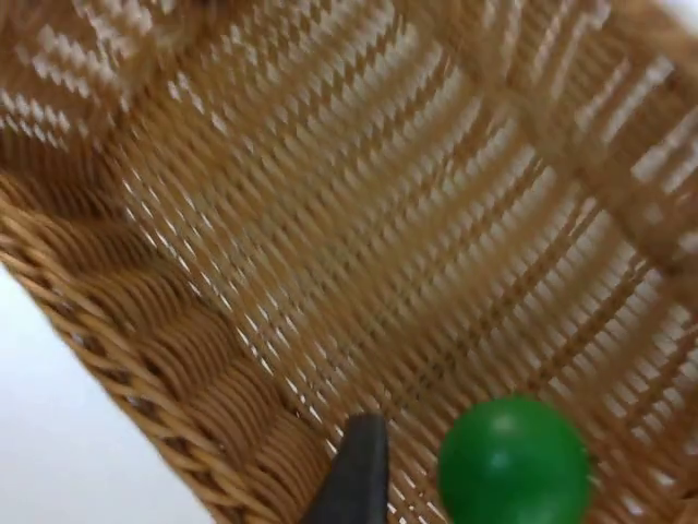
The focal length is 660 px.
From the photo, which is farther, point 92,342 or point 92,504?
point 92,504

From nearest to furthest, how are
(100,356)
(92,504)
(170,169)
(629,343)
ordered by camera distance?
(100,356), (629,343), (170,169), (92,504)

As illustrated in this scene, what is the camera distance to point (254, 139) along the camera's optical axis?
0.889 feet

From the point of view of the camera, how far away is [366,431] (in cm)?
10.9

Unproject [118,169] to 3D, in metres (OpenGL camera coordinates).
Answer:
(-0.093, 0.045, -0.272)

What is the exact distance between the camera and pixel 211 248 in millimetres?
264

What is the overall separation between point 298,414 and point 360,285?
54 mm

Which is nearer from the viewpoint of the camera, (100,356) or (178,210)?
(100,356)

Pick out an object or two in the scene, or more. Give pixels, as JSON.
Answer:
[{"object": "basket floor", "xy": [360, 241]}, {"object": "green ball", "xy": [515, 464]}]

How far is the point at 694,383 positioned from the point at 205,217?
193 millimetres

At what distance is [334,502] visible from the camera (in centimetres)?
8.7

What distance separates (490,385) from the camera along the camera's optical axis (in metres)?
0.247

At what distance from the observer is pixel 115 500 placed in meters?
0.312

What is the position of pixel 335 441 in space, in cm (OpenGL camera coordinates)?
(-0.5, -5.9, -24.6)

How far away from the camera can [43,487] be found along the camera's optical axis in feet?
1.034

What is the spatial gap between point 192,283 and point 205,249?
0.58 inches

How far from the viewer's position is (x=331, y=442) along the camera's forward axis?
24.6cm

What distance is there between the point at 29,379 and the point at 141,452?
67 mm
